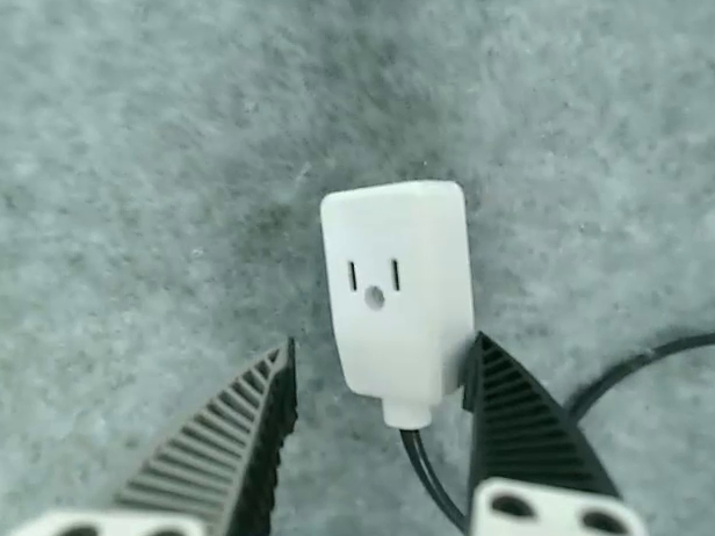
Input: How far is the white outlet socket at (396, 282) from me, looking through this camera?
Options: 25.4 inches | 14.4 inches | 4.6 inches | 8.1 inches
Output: 4.6 inches
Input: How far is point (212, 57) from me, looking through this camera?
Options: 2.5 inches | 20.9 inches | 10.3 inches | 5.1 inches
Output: 5.1 inches
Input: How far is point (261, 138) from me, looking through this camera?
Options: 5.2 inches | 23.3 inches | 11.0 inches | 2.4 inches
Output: 5.2 inches
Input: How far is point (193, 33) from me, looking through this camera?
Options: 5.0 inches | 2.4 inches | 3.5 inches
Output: 5.0 inches
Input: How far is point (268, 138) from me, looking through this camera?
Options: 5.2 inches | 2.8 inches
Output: 5.2 inches
